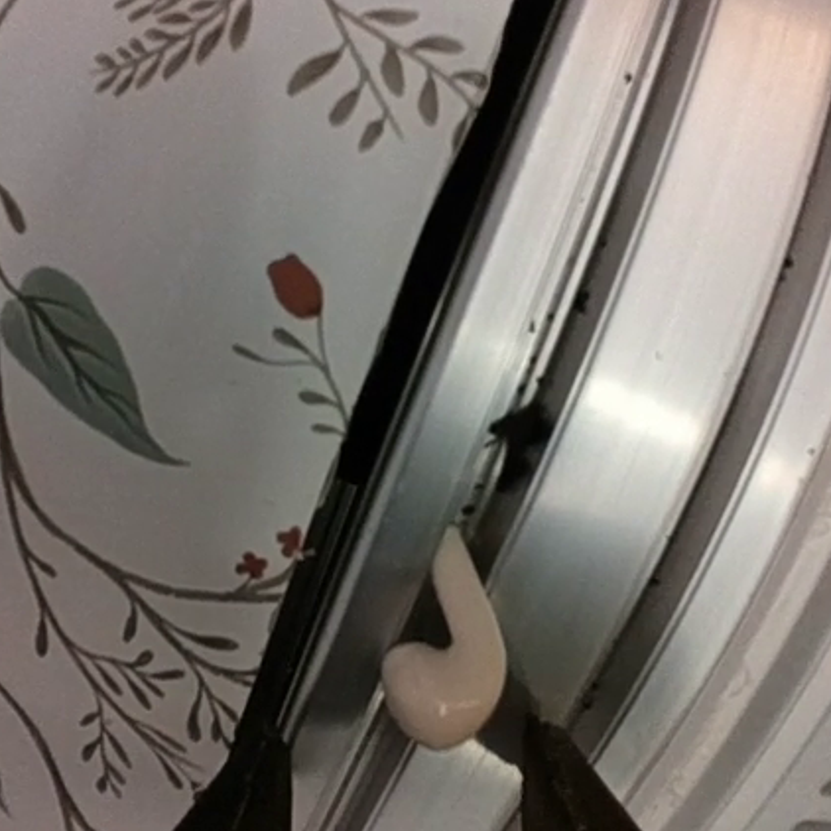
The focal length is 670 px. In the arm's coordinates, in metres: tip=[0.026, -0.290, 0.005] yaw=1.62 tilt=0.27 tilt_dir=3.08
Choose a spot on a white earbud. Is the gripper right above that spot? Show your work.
White earbud: pixel (444, 692)
Spot straight below the gripper: (407, 744)
Offset right in the image ≈ 0.004 m
Offset up in the image ≈ 0.017 m
Image right, in the arm's axes = (cos(yaw), sin(yaw)) = (cos(1.62), sin(1.62)) = (-0.049, 0.999)
Image up, in the arm's axes = (-sin(yaw), cos(yaw)) = (-0.999, -0.049)
Move = offset right × image right + offset up × image up = 0.004 × (-0.049, 0.999) + 0.017 × (-0.999, -0.049) = (-0.017, 0.003) m
New position = tip + move = (0.026, -0.290) + (-0.017, 0.003) = (0.009, -0.287) m
Length of the move = √((-0.017)² + 0.003²) = 0.017 m
Lined up (within 0.02 m)? 0.017 < 0.02, so yes
